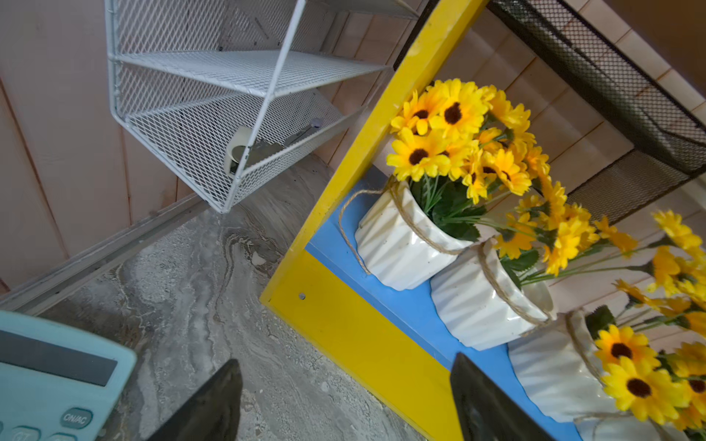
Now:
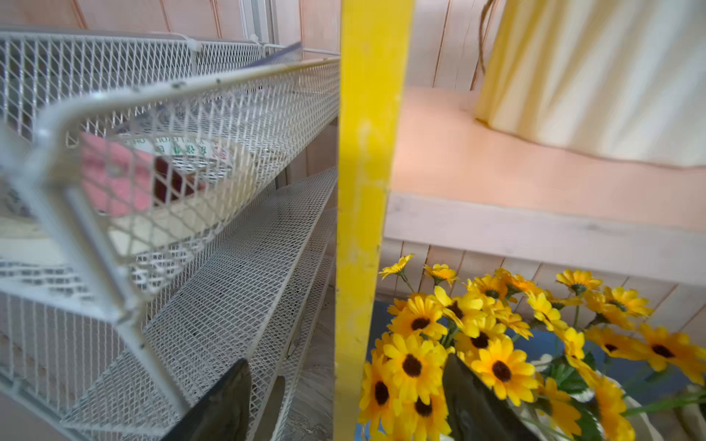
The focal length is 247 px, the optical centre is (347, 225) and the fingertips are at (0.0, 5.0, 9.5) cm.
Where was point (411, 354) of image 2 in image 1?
[458, 103]
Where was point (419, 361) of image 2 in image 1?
[461, 112]
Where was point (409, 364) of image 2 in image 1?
[452, 112]
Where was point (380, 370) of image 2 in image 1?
[431, 102]
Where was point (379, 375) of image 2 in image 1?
[428, 104]
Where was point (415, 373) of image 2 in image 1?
[452, 121]
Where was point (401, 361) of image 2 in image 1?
[447, 106]
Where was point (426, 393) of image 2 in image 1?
[454, 137]
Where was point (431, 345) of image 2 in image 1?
[478, 99]
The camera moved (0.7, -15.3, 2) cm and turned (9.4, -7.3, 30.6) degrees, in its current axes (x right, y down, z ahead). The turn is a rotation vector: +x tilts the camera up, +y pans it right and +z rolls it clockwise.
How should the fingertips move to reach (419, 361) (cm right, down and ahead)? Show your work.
In image 1: (461, 112)
Lens distortion: small
With the camera's turn undone = (461, 112) rotated by (-9.4, 7.3, -30.6) degrees = (426, 104)
Shift in y = 104 - 361 = -257 px
Pixels from centre = 104 - 225 = -121 px
Depth = (focal length × move down - pixels from centre × move ahead) / shift = (247 × (-15.3) - (-121) × 2) / (-257) = (-3779.1 - (-242)) / (-257) = -3537.1 / (-257) = 13.8 cm
Right of the camera ≈ 4.0 cm
Down from the camera ≈ 7.1 cm
From the fingertips = (right, down, depth) - fingertips = (4.0, 7.1, 13.8) - (0.0, 5.0, 9.5) = (4.0, 2.1, 4.3) cm
Between the fingers? no
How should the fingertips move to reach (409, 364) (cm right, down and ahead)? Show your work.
In image 1: (452, 112)
Lens distortion: small
With the camera's turn undone = (452, 112) rotated by (-9.4, 7.3, -30.6) degrees = (419, 109)
Shift in y = 109 - 364 = -255 px
Pixels from centre = 109 - 225 = -116 px
Depth = (focal length × move down - pixels from centre × move ahead) / shift = (247 × (-15.3) - (-116) × 2) / (-255) = (-3779.1 - (-232)) / (-255) = -3547.1 / (-255) = 13.9 cm
Right of the camera ≈ 3.5 cm
Down from the camera ≈ 7.3 cm
From the fingertips = (right, down, depth) - fingertips = (3.5, 7.3, 13.9) - (0.0, 5.0, 9.5) = (3.5, 2.3, 4.4) cm
Between the fingers? no
